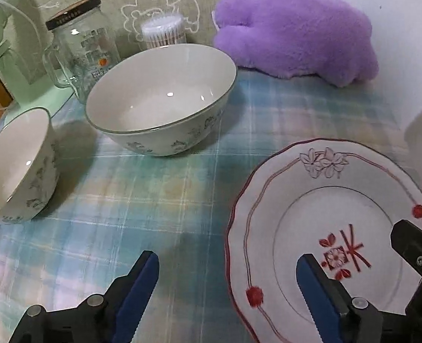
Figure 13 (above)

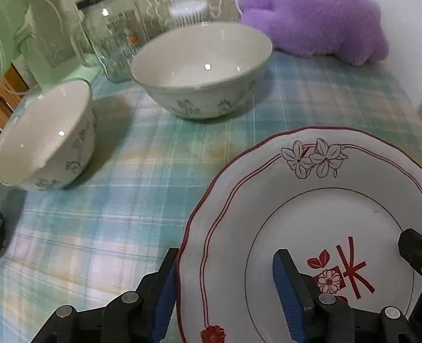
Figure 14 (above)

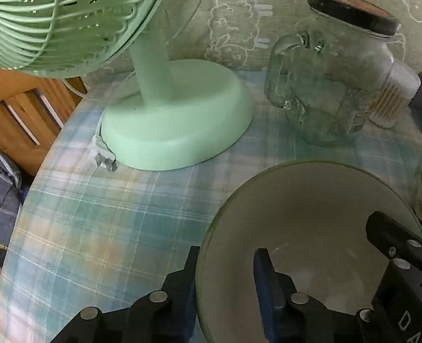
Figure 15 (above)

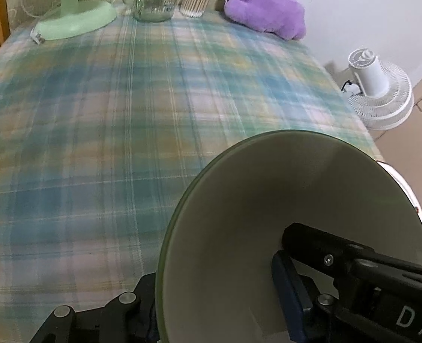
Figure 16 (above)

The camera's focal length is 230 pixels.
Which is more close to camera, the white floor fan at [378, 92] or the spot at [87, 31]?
Depth-wise, of the white floor fan at [378, 92] and the spot at [87, 31], the nearer is the spot at [87, 31].
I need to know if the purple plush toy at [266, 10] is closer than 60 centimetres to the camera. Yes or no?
yes
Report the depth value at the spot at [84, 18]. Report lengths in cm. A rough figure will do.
The spot at [84, 18] sits 30 centimetres from the camera.
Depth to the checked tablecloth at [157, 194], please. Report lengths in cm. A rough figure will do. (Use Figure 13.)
The scene depth at the checked tablecloth at [157, 194] is 19 centimetres.
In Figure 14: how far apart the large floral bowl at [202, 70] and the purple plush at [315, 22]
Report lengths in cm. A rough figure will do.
The 3D distance between the large floral bowl at [202, 70] and the purple plush at [315, 22] comes to 17 centimetres.
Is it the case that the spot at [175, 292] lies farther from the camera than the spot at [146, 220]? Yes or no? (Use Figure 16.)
no
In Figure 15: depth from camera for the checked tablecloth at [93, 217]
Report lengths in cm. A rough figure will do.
The camera is separated from the checked tablecloth at [93, 217] by 19 centimetres.
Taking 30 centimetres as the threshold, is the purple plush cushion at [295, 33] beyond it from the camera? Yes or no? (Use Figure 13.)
no
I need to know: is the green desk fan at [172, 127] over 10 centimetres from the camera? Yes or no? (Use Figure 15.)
yes
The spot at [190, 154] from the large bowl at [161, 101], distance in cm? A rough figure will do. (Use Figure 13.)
Straight-line distance, the spot at [190, 154] to the large bowl at [161, 101]: 6 centimetres.
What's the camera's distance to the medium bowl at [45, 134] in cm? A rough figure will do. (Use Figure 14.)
Measured from the camera, the medium bowl at [45, 134] is 21 centimetres away.
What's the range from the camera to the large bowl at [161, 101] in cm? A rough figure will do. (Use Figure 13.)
The z-distance from the camera to the large bowl at [161, 101] is 22 centimetres.
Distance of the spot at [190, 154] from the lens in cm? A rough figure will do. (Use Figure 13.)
The camera sees the spot at [190, 154] at a depth of 21 centimetres.
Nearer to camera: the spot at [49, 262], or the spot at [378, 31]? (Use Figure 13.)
Between the spot at [49, 262] and the spot at [378, 31], the one closer to the camera is the spot at [49, 262].
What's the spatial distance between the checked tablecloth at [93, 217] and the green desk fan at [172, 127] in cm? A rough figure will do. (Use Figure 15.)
The straight-line distance between the checked tablecloth at [93, 217] and the green desk fan at [172, 127] is 11 centimetres.
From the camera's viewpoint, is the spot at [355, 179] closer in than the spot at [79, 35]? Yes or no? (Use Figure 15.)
no
